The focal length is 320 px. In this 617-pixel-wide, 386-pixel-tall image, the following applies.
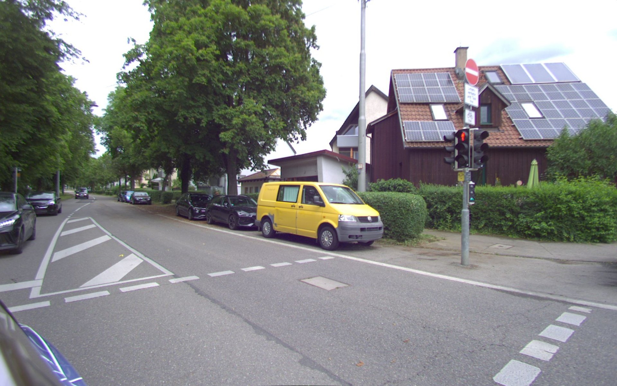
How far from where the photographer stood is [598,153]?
38.8 ft

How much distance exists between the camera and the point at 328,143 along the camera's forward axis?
1371 inches

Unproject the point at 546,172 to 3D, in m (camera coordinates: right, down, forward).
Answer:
(11.23, -0.88, 14.85)

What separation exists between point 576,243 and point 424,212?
491 cm

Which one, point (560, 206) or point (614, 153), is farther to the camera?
point (614, 153)

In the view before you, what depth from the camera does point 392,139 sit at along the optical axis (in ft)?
64.3

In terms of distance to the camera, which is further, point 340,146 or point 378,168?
point 340,146

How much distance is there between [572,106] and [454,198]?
8.80 meters

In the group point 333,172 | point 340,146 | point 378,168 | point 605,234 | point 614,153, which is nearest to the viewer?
point 605,234

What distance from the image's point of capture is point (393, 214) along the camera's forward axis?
34.5 feet

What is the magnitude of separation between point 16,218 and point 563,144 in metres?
18.2

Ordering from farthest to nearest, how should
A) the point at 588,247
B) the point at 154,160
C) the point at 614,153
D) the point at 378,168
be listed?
1. the point at 154,160
2. the point at 378,168
3. the point at 614,153
4. the point at 588,247

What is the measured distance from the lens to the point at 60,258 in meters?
7.10

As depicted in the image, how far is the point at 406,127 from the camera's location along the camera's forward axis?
1604 cm

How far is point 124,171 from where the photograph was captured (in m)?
58.5

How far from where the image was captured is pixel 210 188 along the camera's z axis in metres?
39.0

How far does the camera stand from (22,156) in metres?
30.1

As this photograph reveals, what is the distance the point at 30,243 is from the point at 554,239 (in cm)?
1678

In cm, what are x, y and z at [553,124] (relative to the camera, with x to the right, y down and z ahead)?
(1194, -312, 1533)

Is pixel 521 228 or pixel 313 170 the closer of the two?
pixel 521 228

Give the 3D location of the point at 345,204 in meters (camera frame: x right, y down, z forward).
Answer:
(1.18, 0.35, 9.07)

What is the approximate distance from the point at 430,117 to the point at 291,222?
1066 centimetres

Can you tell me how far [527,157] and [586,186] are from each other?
14.2 feet
